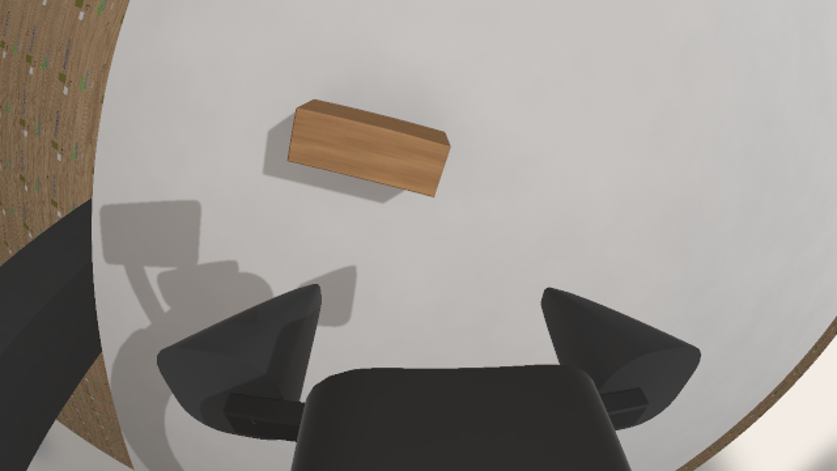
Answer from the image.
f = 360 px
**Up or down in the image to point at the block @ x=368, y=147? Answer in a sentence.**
To face the block @ x=368, y=147 head-on, the arm should shift in its camera frame up.

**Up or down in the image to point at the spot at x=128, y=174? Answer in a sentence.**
To face the spot at x=128, y=174 head-on, the arm should shift in its camera frame up.

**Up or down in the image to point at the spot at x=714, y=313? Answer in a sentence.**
To face the spot at x=714, y=313 head-on, the arm should shift in its camera frame down.

